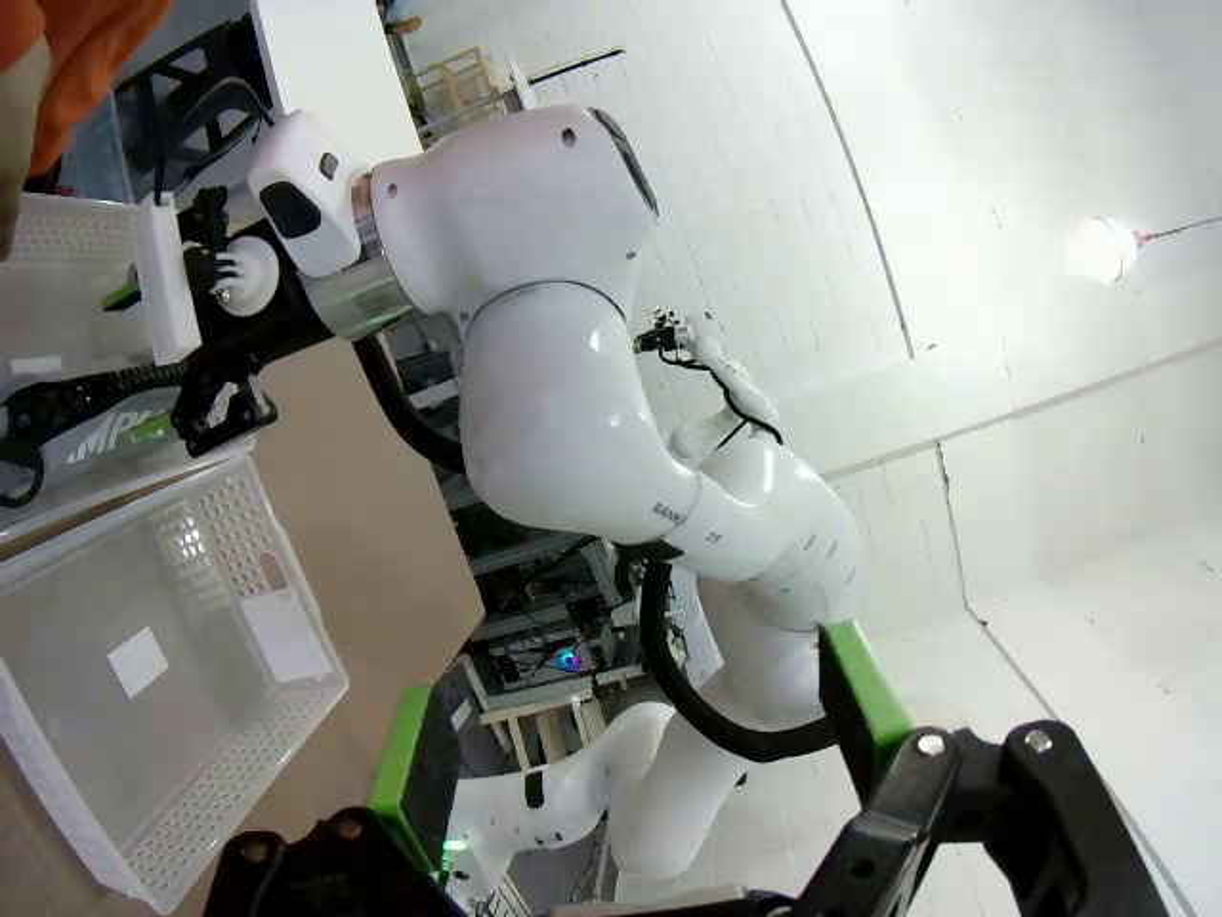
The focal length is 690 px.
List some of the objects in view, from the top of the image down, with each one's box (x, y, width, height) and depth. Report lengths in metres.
1. wooden crate: [414, 48, 92, 99]; 3.816 m
2. white plastic basket: [0, 195, 220, 351]; 0.400 m
3. white plastic basket: [0, 457, 348, 456]; 0.431 m

